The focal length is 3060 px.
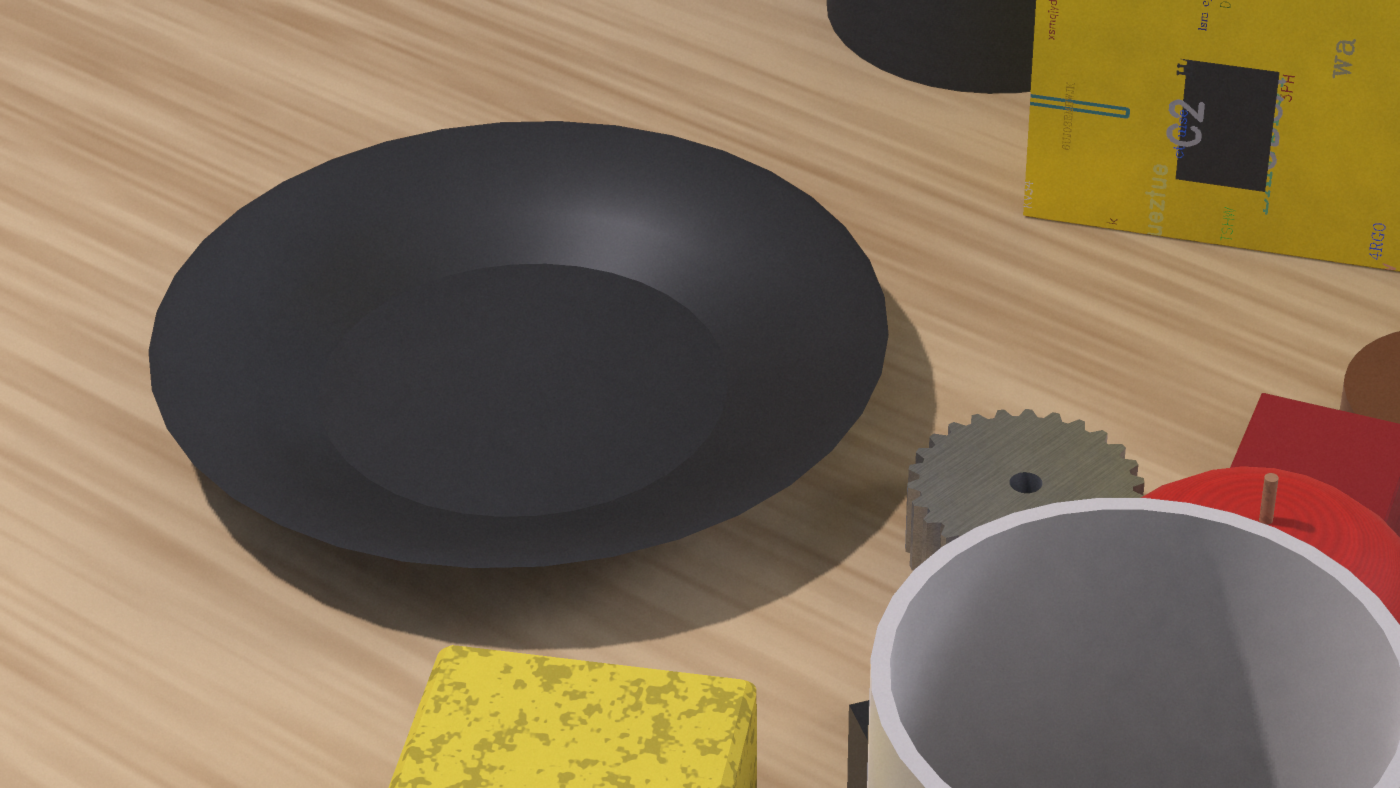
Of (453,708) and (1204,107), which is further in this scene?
(1204,107)

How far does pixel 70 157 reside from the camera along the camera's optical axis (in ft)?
2.555

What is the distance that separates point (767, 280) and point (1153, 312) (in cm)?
9.2

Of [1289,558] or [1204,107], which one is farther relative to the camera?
[1204,107]

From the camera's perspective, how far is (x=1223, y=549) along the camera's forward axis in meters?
0.501

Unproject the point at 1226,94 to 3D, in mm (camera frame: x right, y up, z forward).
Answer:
(123, 70, 714)

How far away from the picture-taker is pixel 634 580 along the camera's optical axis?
64.9 cm

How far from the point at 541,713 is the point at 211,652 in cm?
9.9

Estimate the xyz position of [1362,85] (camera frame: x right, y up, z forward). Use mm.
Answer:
(152, 71, 703)

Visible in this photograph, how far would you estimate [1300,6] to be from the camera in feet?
2.280

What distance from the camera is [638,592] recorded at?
646mm

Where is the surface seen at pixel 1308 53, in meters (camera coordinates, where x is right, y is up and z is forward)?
(0.140, 0.078, 0.702)

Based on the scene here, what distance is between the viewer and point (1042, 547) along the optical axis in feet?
1.652

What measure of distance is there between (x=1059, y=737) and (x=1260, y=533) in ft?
0.195

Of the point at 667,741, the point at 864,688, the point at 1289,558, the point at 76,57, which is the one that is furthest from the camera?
the point at 76,57

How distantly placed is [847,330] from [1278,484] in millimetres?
141

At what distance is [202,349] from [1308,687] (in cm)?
28.6

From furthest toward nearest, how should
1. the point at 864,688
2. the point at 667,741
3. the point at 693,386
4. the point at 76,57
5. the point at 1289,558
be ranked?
the point at 76,57 → the point at 693,386 → the point at 864,688 → the point at 667,741 → the point at 1289,558

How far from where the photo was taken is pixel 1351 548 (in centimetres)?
55.8

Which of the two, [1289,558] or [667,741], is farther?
[667,741]

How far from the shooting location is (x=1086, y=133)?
73.1cm

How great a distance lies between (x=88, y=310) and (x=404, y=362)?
8.2cm

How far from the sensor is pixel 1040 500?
2.099ft
